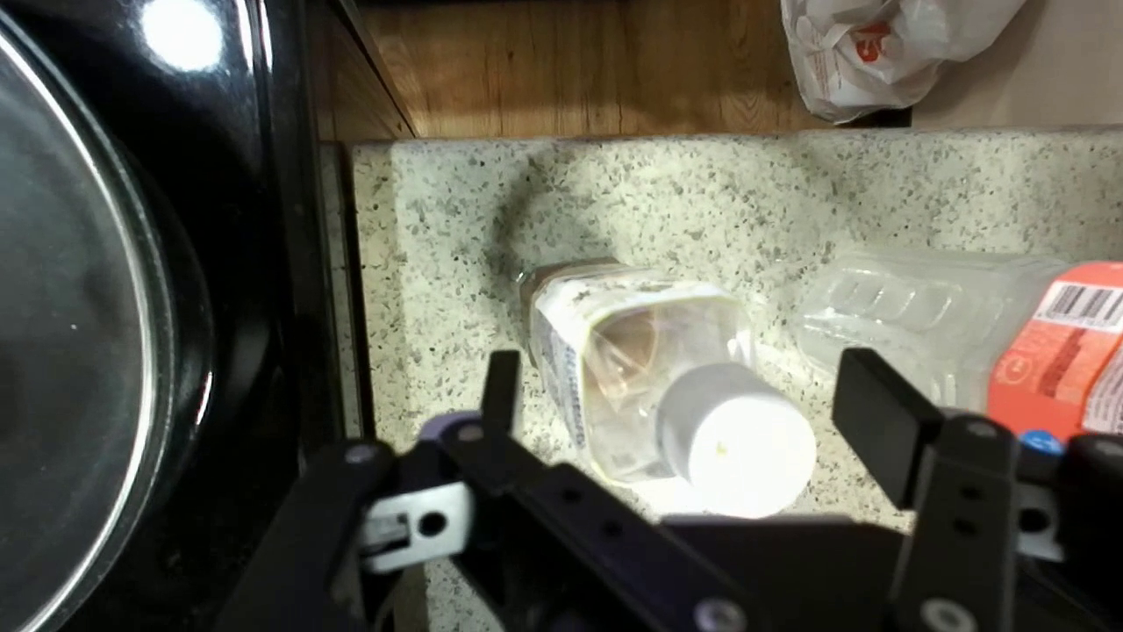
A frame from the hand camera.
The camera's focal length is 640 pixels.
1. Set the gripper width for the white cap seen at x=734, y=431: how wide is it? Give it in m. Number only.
0.037
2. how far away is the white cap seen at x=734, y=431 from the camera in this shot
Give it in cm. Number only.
13.9
